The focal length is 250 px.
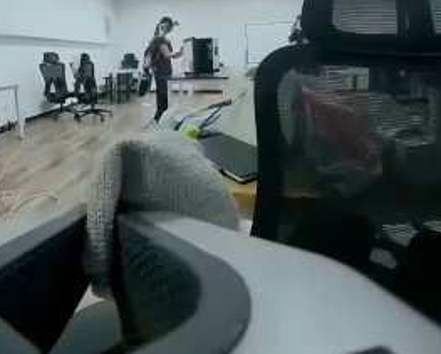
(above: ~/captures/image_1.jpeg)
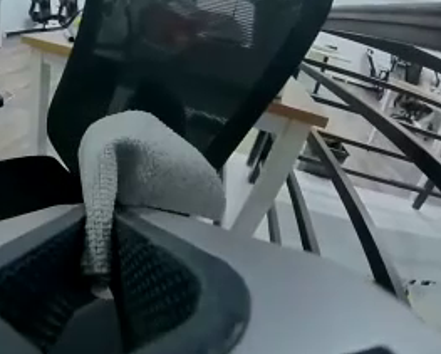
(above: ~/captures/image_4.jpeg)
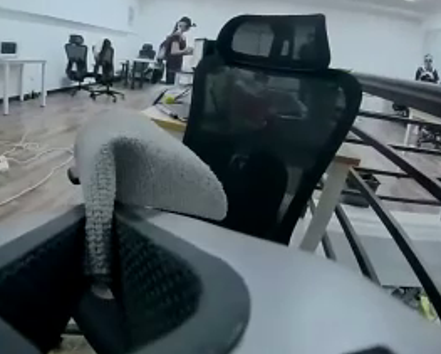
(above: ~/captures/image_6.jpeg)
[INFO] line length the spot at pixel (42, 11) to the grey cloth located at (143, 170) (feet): 14
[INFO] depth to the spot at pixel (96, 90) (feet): 14
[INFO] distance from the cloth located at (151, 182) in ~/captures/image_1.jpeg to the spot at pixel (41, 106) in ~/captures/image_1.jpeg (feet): 15
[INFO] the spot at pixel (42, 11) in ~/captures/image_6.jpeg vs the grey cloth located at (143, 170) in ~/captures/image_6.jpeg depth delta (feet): 8
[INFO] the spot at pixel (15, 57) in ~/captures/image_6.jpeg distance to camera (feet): 7
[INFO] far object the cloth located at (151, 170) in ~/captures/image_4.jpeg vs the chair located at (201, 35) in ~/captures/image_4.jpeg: chair
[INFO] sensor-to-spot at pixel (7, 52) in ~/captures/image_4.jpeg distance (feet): 7
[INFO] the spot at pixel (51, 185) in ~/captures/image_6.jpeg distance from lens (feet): 5
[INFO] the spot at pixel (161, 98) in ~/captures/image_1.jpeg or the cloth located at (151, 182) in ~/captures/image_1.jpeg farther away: spot at pixel (161, 98) in ~/captures/image_1.jpeg
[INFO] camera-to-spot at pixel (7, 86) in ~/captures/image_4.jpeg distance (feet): 5
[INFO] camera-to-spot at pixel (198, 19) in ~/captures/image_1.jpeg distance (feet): 16
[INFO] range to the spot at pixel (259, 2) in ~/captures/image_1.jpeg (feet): 16
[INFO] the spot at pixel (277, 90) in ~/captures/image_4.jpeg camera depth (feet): 1
